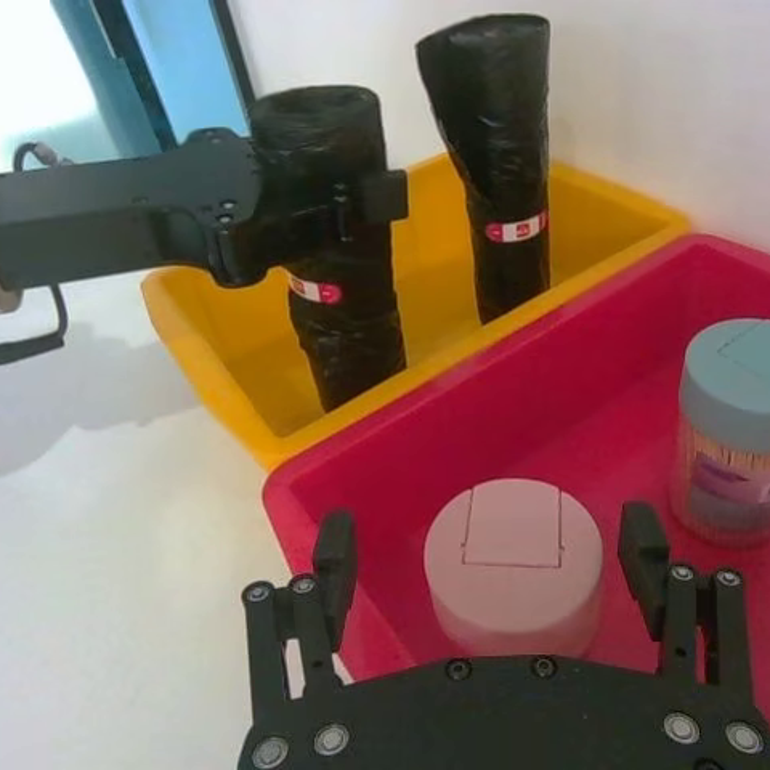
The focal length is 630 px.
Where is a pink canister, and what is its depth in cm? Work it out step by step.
Position in the image: (512, 579)
Endpoints: (423, 564), (601, 568)
Size in pixels = sqrt((601 - 423)**2 + (568 - 564)**2) = 178 px
Physical size ~ 4.8 cm
Distance = focal length * physical size / size in pixels = 630 * 4.8 / 178 = 17.0 cm
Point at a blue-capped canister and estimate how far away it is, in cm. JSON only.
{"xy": [753, 425], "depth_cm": 20.3}
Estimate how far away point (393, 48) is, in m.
0.476
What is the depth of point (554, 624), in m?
0.157
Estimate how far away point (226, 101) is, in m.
0.922
